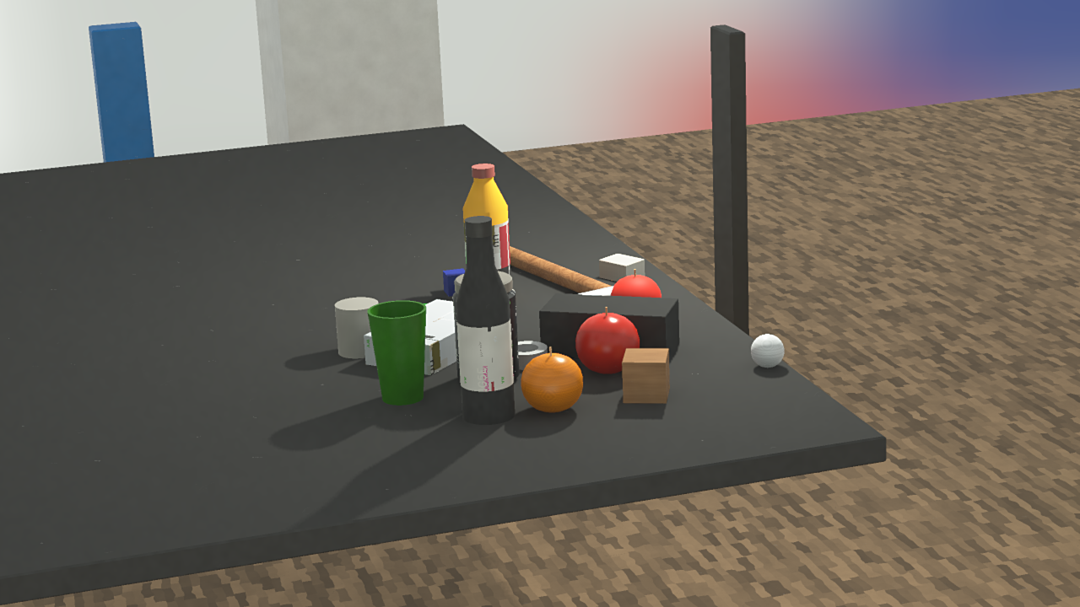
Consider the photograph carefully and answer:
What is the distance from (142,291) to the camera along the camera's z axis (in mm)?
2795

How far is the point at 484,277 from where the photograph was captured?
2.19 metres

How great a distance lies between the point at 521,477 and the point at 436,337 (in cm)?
37.9

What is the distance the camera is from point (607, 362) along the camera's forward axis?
2.35 meters

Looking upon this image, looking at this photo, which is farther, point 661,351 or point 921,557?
point 921,557

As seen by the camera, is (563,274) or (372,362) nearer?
(372,362)

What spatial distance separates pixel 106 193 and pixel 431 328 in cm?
111.1

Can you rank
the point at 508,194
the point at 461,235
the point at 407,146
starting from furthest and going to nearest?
the point at 407,146
the point at 508,194
the point at 461,235

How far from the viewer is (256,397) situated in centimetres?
235.1

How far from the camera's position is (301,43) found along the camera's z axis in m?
5.30

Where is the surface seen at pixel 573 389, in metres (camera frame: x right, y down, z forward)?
(0.037, 0.097, 2.234)

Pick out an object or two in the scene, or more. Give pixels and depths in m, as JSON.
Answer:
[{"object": "cube", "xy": [645, 375], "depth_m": 2.264}, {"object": "cylinder", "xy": [353, 325], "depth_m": 2.460}]

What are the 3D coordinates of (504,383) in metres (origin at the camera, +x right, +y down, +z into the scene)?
(-0.039, 0.089, 2.225)

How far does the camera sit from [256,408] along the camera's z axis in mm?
2315

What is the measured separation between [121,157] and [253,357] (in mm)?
2738

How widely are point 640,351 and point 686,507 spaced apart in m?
1.78

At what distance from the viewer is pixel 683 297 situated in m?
2.66

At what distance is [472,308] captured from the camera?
86.29 inches
